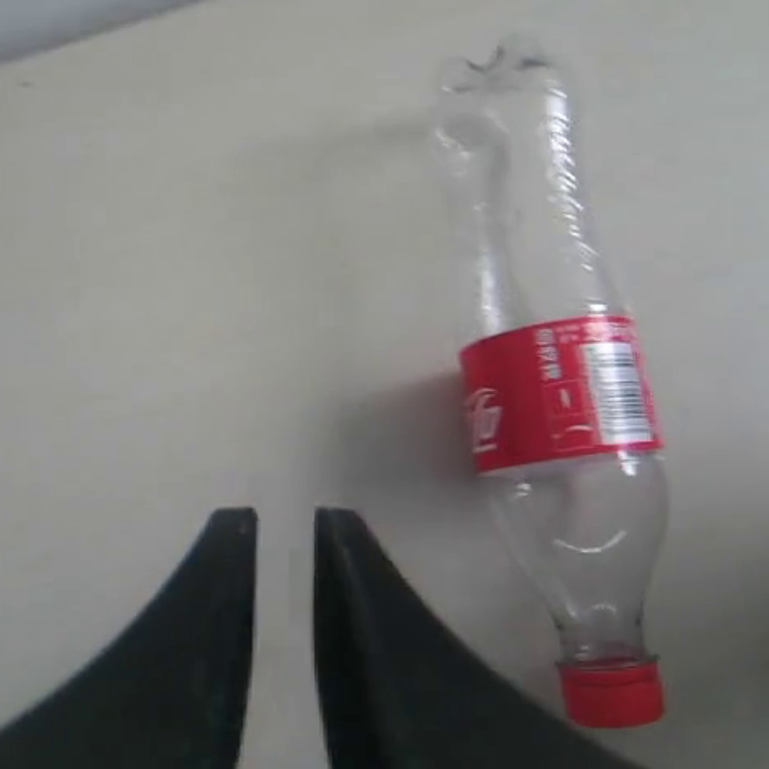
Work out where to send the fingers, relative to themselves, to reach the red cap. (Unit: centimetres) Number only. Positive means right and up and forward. (+10.3, -11.6, +9.8)
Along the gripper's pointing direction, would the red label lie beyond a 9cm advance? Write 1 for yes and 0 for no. 1
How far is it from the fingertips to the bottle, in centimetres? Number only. 16.3
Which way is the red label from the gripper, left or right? right
